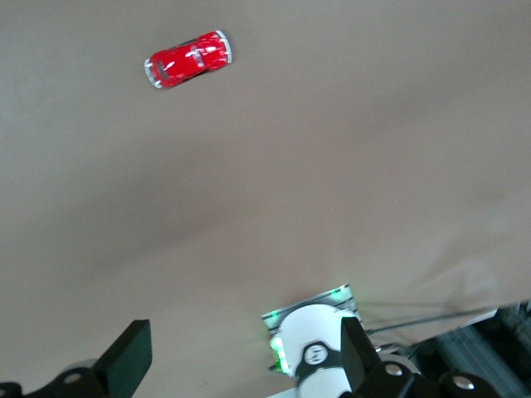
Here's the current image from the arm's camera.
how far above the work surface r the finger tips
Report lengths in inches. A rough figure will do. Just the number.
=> 15
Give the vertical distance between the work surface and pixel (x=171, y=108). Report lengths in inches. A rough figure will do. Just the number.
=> 0
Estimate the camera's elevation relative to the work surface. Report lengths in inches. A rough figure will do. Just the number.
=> 20
